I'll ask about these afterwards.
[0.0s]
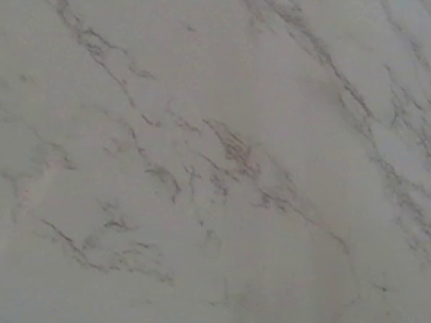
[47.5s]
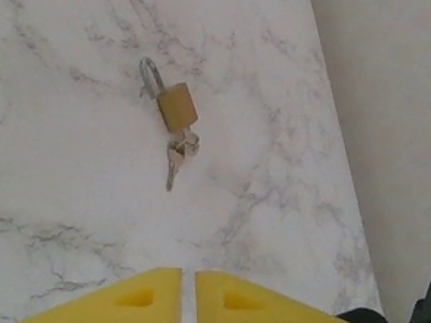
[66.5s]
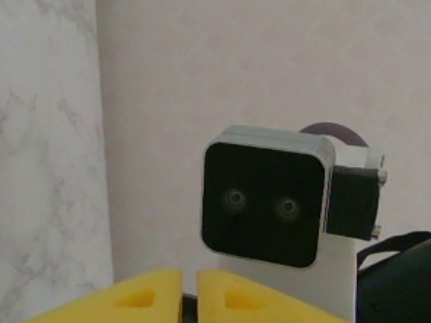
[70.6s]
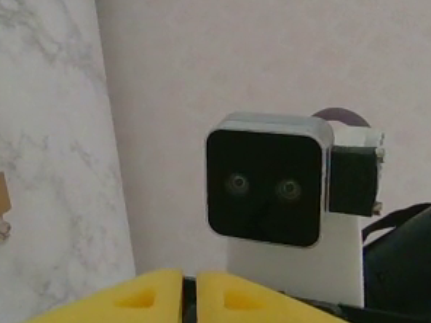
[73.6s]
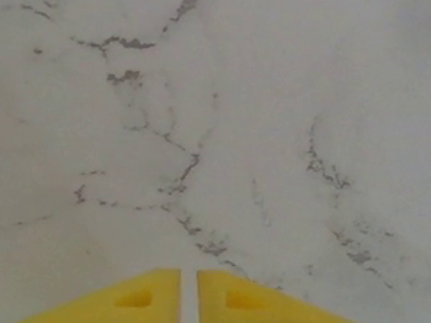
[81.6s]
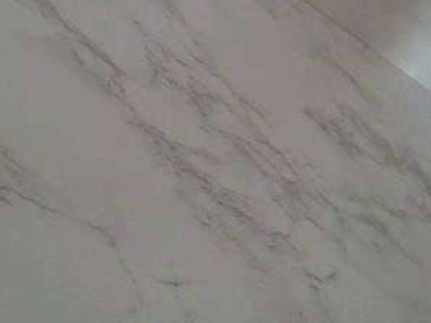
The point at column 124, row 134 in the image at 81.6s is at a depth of 0.314 metres.
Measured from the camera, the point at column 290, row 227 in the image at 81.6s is 0.364 metres away.
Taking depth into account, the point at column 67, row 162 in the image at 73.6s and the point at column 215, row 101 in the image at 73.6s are 0.035 metres apart.
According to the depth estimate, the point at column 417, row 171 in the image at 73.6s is 0.152 metres from the camera.
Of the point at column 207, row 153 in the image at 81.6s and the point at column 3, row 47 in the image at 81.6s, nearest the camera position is the point at column 3, row 47 in the image at 81.6s.
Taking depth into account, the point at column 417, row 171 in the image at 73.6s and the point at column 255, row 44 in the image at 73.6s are 0.057 metres apart.
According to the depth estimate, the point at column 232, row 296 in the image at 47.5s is 0.083 metres from the camera.
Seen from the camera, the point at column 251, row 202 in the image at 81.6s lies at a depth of 0.352 metres.
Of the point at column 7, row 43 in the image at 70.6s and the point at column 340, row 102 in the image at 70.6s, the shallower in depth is the point at column 7, row 43 in the image at 70.6s.
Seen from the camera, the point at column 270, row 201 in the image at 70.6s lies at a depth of 0.201 metres.
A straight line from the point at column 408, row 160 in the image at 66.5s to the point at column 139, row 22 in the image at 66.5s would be 0.400 metres long.
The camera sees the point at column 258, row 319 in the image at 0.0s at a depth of 0.348 metres.
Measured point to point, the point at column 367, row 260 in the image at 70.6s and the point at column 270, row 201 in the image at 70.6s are 0.097 metres apart.
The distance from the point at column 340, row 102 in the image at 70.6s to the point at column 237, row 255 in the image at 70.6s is 0.603 metres.
